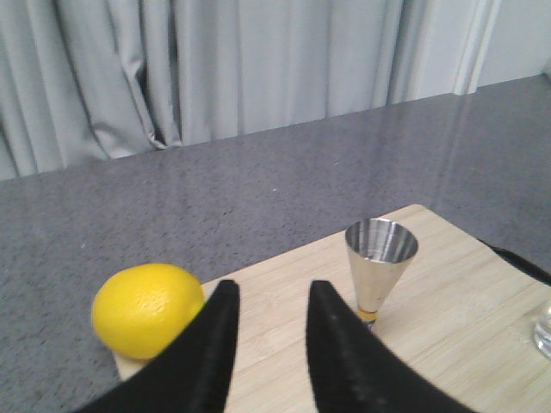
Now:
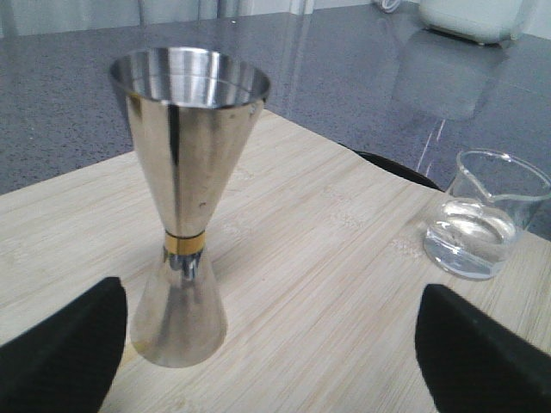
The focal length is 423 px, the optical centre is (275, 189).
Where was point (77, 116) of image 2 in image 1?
[288, 203]
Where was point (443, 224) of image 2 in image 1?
[548, 323]
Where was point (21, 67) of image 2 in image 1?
[252, 162]
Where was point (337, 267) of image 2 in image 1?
[462, 340]
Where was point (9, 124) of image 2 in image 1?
[251, 208]
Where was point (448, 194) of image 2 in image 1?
out of view
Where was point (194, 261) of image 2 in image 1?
[370, 324]
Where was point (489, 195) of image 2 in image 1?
out of view
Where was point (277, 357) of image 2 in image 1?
hidden
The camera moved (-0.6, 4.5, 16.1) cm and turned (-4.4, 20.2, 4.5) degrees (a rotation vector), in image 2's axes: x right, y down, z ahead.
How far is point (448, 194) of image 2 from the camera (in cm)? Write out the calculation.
Same point in image 1: out of view, so can't triangulate
Depth by eye ≈ 24.9 cm
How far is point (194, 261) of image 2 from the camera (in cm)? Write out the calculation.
Same point in image 1: (370, 324)
Lens distortion: small
Without the rotation = (370, 324) rotated by (4.4, -20.2, -4.5) degrees = (227, 285)
Parallax in x = 227 − 194 = 33 px
Pixels from centre = 227 − 275 = -48 px
Depth = (focal length × move right − pixels from centre × move ahead) / parallax = (423 × (-0.6) − (-48) × 16.1) / 33 = (-253.8 − (-772.8)) / 33 = 519 / 33 = 15.7 cm
